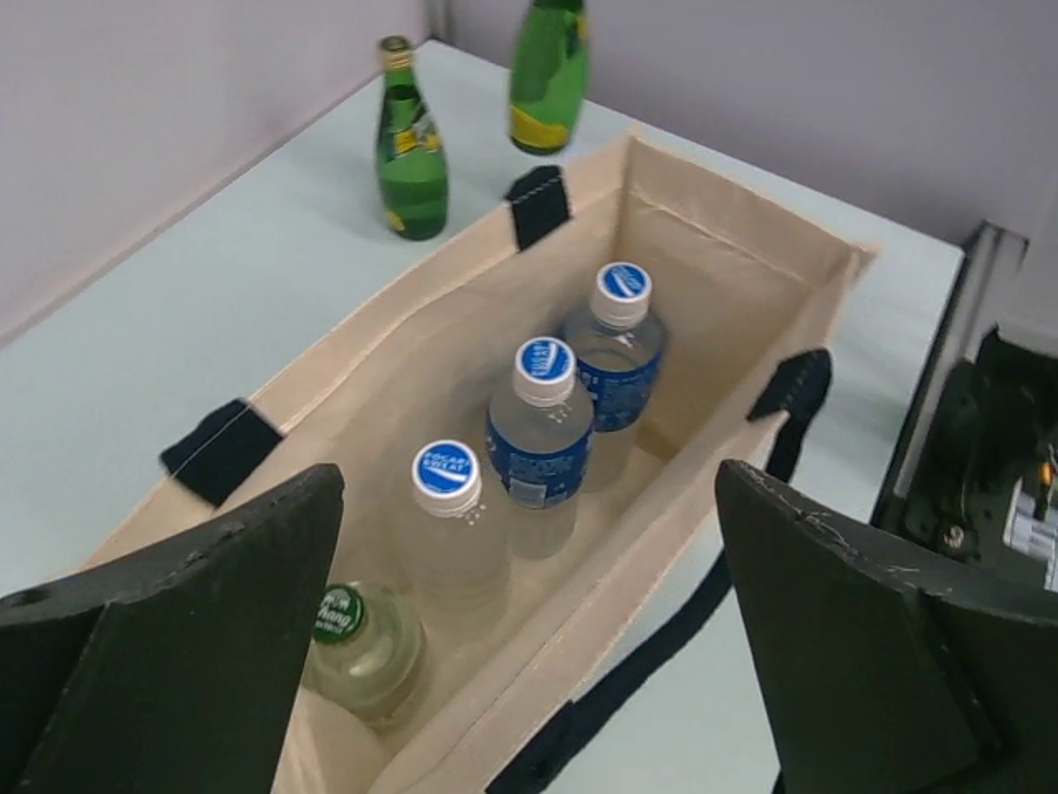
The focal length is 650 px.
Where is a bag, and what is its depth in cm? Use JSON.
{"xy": [751, 280], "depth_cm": 34.2}
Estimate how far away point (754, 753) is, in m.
0.42
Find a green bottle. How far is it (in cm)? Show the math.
Pixel: (409, 153)
Opposite edges: (411, 45), (411, 239)
Apparent size = 239 - 45 = 194 px
True size: about 17.8 cm
Depth = focal length * true size / apparent size = 650 * 17.8 / 194 = 59.6 cm
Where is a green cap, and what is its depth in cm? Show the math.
Pixel: (339, 616)
Opposite edges: (333, 644), (347, 586)
Apparent size = sqrt((347 - 333)^2 + (644 - 586)^2) = 60 px
True size: about 2.5 cm
Depth = focal length * true size / apparent size = 650 * 2.5 / 60 = 27.1 cm
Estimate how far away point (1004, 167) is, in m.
0.65
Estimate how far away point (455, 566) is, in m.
0.32
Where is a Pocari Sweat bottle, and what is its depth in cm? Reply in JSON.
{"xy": [615, 334], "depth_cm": 36.9}
